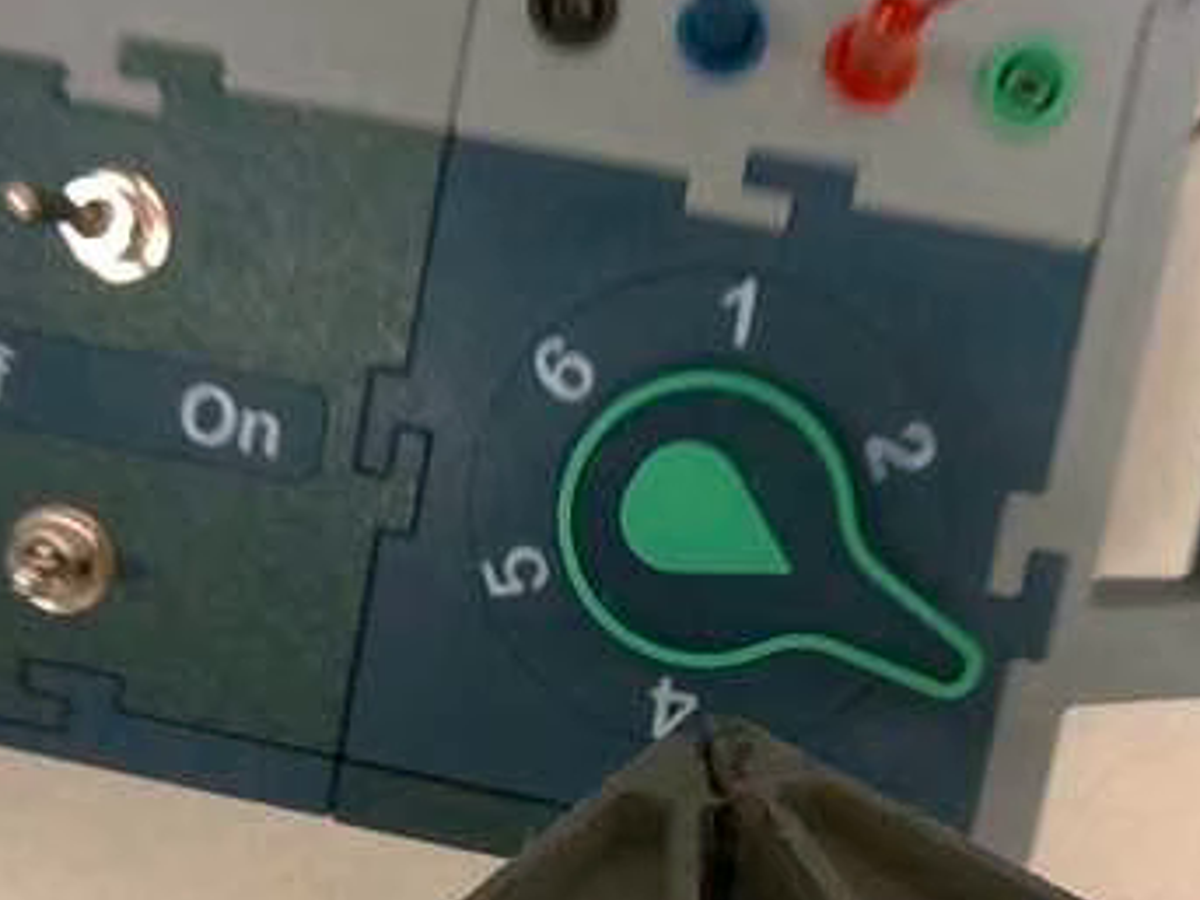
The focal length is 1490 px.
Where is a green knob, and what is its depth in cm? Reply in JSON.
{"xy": [704, 523], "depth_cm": 21.0}
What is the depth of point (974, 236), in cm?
22.5
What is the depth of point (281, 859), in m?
0.334
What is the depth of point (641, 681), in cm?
23.4
